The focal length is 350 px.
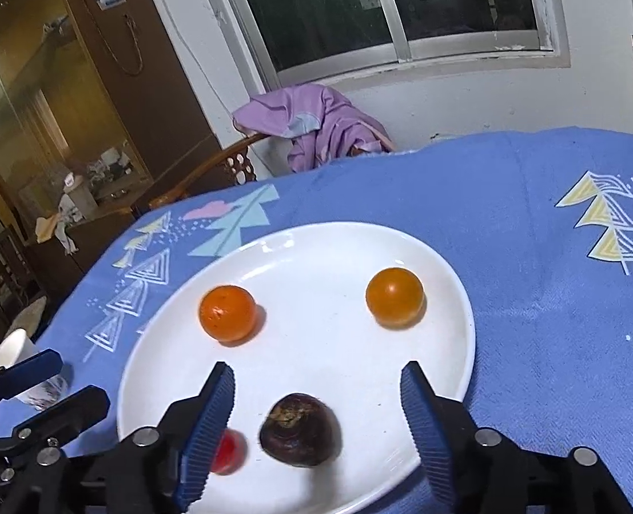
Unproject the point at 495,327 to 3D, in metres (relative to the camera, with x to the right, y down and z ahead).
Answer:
(0.120, 0.046, 0.211)

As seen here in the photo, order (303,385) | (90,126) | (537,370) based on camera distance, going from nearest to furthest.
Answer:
(537,370), (303,385), (90,126)

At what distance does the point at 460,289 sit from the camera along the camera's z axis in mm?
203

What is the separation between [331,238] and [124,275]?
328mm

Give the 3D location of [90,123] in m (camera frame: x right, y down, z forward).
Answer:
(-0.989, -0.603, 1.239)

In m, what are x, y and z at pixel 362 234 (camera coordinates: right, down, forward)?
(0.038, -0.019, 0.291)

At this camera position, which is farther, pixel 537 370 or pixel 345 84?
pixel 345 84

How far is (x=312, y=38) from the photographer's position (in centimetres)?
118.4

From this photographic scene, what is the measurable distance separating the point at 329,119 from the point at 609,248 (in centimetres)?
81.5

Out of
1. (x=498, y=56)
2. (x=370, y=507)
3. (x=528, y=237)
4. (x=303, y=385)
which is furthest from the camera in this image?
(x=498, y=56)

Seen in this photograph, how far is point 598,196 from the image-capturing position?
0.823 ft

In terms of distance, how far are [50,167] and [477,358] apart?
2.025 meters

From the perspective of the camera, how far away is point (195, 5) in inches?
40.08

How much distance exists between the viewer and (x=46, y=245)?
125.1cm

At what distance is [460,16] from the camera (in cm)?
95.0

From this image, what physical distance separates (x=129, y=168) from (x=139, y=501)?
159.8cm

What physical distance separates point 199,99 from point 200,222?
3.481 ft

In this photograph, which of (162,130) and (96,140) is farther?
(96,140)

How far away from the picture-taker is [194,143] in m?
1.277

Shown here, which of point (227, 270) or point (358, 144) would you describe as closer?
point (227, 270)

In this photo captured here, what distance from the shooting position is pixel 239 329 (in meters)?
0.259

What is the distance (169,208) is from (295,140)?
0.550 metres

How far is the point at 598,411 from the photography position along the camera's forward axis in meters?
0.138
